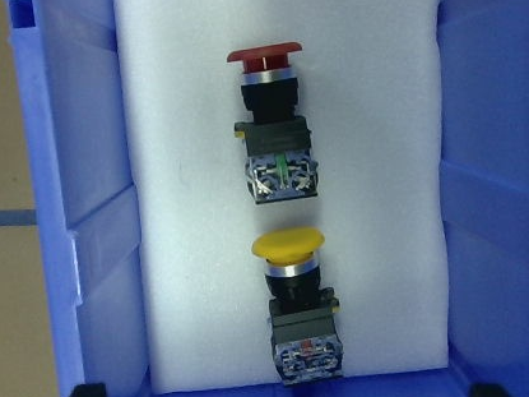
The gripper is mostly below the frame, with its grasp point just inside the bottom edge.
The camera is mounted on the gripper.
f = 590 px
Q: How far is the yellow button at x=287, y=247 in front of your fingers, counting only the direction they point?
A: 14.3 centimetres
